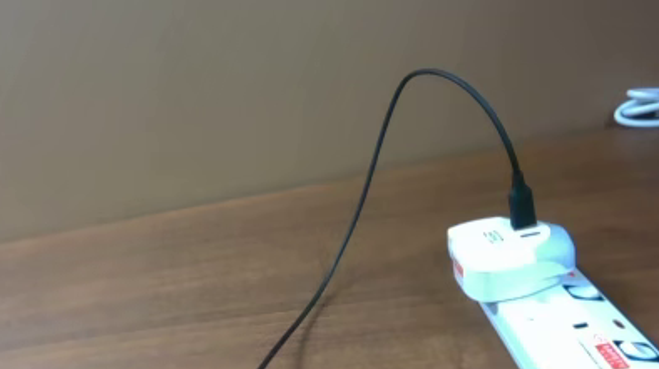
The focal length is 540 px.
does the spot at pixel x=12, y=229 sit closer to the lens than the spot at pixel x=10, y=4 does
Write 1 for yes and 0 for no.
0

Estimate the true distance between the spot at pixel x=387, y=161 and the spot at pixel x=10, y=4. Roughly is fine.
The distance from the spot at pixel x=387, y=161 to the spot at pixel x=10, y=4 is 44 cm.

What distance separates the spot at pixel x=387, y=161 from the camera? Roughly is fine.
From the look of it, the spot at pixel x=387, y=161 is 63 cm from the camera.

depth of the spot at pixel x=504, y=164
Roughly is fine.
Along the camera's viewing axis, the spot at pixel x=504, y=164 is 58 cm out.

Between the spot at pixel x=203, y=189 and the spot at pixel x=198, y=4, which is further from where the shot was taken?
Between the spot at pixel x=198, y=4 and the spot at pixel x=203, y=189, the more distant from the lens is the spot at pixel x=203, y=189.

